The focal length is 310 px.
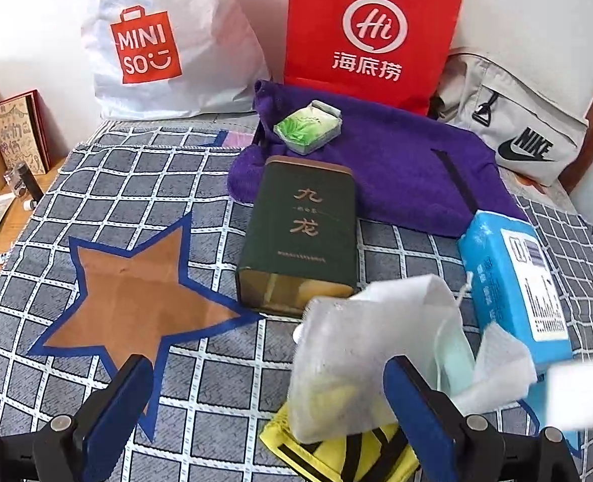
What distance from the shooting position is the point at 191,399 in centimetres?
18.4

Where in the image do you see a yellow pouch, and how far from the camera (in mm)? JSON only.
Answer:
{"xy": [339, 463], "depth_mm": 157}

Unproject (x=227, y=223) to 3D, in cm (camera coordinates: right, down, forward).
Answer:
(-6.3, -1.7, 28.1)

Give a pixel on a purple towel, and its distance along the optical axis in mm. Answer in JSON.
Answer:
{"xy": [404, 166], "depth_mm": 378}

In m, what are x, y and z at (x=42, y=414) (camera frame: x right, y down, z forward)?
(-0.194, 0.128, 0.147)

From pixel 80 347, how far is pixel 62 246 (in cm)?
11.1

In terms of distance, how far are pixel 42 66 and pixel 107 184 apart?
1.510 feet

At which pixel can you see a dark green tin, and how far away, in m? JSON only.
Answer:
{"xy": [299, 232], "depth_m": 0.212}

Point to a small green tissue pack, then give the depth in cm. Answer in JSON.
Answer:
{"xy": [308, 126], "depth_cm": 35.1}

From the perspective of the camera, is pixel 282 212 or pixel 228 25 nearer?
pixel 282 212

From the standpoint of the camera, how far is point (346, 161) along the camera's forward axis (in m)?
0.360

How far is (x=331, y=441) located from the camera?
0.539 feet

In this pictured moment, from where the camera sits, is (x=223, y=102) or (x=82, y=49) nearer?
(x=223, y=102)

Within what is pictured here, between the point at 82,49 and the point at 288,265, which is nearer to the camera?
the point at 288,265

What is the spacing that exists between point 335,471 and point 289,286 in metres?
0.128

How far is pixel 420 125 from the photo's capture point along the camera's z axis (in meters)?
0.425

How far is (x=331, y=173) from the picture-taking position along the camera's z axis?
257mm

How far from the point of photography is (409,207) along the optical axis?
290mm

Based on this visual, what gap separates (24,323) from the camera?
18.5 cm

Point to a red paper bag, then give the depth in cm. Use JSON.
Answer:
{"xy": [369, 26], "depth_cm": 33.0}

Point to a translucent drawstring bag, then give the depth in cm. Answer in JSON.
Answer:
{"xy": [354, 352], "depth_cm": 15.7}

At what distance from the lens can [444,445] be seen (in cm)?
6.1

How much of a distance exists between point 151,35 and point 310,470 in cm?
42.7
